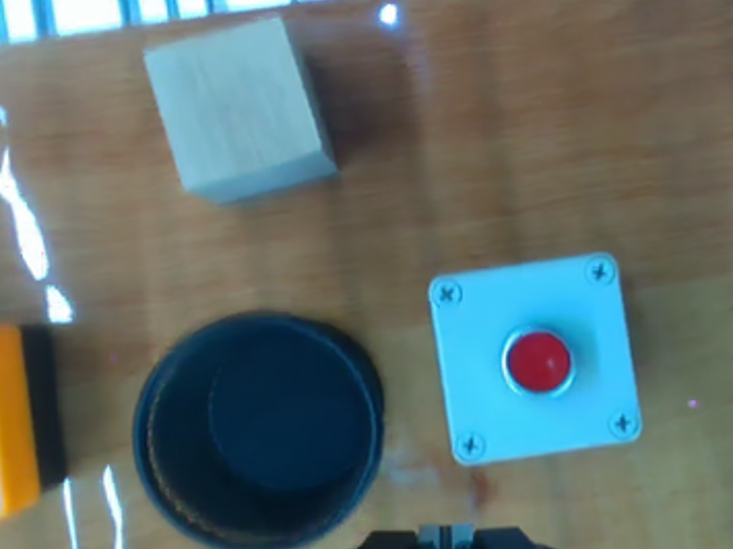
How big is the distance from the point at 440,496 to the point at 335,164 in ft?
0.531

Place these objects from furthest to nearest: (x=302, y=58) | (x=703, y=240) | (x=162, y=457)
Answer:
(x=703, y=240), (x=302, y=58), (x=162, y=457)

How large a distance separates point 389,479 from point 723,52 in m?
0.258

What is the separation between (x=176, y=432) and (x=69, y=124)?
0.526 ft

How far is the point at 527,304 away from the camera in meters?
0.353

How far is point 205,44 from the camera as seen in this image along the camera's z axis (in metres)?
0.388

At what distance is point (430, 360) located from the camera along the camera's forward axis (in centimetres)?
43.6

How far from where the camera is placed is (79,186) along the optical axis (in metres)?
0.448

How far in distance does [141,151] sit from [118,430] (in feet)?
0.423

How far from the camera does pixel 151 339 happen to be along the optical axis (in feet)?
1.454

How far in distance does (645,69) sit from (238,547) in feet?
0.924

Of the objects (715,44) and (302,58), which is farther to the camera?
(715,44)

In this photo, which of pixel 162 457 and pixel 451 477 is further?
pixel 451 477

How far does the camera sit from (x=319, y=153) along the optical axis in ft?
1.272

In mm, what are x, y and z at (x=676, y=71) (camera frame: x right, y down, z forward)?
(148, -97, 435)

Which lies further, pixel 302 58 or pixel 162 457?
pixel 302 58

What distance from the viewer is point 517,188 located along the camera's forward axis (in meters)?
0.437

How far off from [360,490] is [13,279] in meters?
0.205

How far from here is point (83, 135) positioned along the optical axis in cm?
44.9

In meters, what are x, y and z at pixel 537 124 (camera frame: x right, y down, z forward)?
(0.081, -0.071, 0.437)

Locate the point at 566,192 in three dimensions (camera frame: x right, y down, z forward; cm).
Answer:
(9.5, -3.9, 43.5)

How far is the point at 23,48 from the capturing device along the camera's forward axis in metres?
0.452

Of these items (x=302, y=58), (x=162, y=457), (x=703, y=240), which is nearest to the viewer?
(x=162, y=457)
